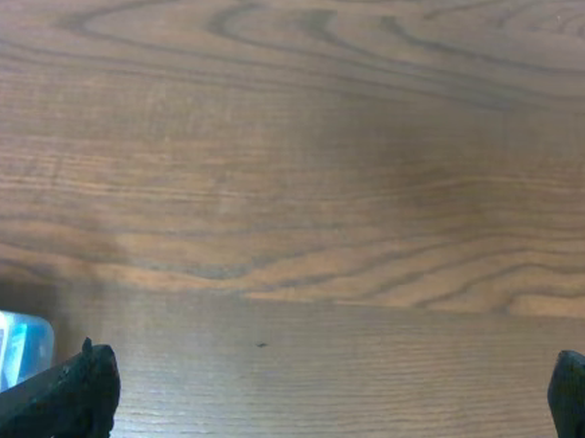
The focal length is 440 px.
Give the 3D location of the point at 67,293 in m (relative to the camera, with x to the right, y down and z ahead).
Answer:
(-0.178, 0.060, 0.364)

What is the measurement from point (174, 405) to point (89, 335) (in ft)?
0.28

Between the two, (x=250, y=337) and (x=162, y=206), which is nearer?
(x=250, y=337)

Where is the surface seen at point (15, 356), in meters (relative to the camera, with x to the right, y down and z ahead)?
(-0.182, 0.092, 0.305)

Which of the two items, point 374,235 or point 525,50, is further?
point 525,50

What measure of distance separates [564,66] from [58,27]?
0.49m

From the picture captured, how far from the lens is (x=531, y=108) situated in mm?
401

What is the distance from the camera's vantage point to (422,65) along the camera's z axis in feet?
1.36

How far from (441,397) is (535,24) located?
378 mm

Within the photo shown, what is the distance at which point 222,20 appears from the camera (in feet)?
1.42

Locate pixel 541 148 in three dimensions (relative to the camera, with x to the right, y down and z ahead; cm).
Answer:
(23.4, -6.7, 38.9)

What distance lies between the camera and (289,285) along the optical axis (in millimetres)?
361

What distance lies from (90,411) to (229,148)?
32.3 cm

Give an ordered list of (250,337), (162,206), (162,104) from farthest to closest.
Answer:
(162,104) > (162,206) > (250,337)

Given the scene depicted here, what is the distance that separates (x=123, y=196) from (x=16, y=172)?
9.4 centimetres

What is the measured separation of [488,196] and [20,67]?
44.1cm

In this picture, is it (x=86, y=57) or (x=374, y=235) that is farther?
(x=86, y=57)

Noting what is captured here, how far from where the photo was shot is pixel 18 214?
0.38 meters

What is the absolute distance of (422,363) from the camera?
340mm

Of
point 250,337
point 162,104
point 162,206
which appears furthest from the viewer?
point 162,104

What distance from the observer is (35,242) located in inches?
14.82

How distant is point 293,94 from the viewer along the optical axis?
1.343ft

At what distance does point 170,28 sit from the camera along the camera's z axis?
0.43 metres
